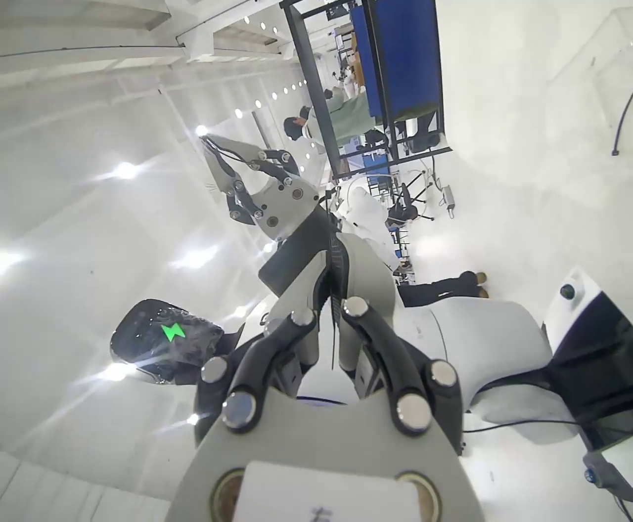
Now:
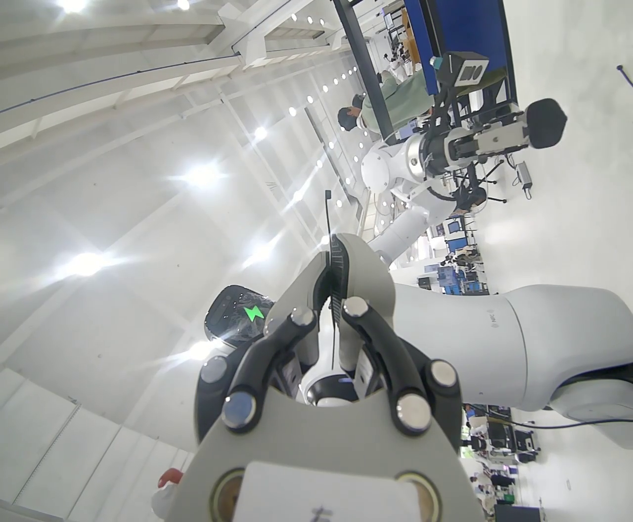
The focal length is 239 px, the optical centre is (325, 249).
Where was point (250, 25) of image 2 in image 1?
[199, 19]
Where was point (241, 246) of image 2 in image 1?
[173, 252]
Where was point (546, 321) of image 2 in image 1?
[465, 331]
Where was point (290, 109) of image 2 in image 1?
[236, 111]
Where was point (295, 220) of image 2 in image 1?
[236, 226]
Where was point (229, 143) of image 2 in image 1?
[165, 137]
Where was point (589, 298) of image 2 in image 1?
[501, 309]
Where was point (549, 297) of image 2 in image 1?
[467, 308]
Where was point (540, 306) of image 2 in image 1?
[460, 317]
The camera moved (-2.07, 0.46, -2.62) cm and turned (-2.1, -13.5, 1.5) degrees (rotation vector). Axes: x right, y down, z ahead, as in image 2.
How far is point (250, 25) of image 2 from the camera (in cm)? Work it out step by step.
In image 1: (199, 19)
Lens distortion: too large to triangulate
Depth by eye ≈ 368.2 cm
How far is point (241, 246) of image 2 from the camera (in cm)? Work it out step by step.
In image 1: (173, 252)
Lens distortion: too large to triangulate
Depth by eye ≈ 371.3 cm
